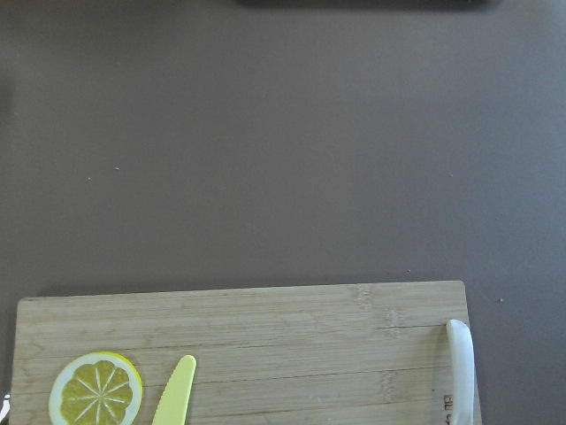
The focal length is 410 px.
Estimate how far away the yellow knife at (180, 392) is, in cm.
27.9
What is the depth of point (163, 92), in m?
0.344
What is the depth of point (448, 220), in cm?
35.3
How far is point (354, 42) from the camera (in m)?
0.378
